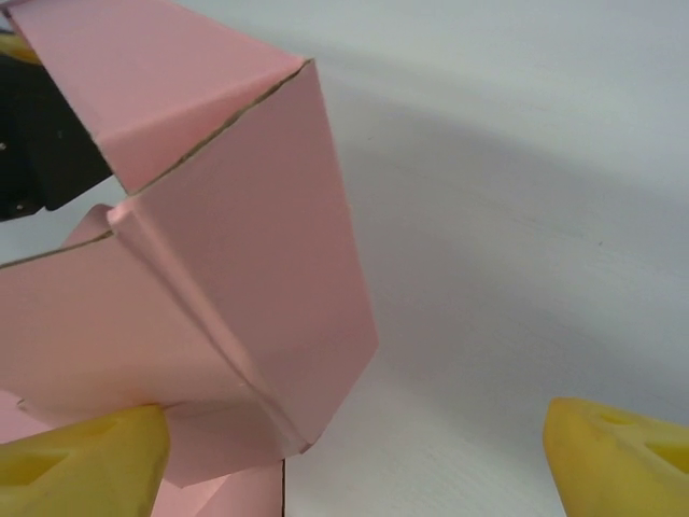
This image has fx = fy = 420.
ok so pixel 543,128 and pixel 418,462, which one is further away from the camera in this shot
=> Pixel 543,128.
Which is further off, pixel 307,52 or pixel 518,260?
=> Pixel 307,52.
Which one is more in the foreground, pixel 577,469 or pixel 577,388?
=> Pixel 577,469.
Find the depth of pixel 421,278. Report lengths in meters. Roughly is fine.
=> 0.27m.
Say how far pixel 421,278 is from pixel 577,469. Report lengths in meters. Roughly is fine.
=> 0.20m.
